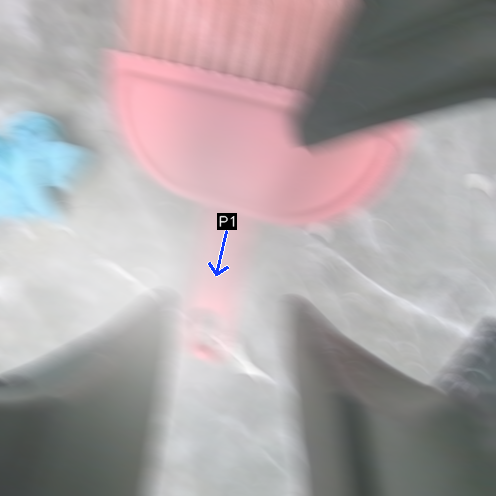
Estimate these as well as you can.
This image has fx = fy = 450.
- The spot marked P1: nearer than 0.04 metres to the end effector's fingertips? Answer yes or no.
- No.
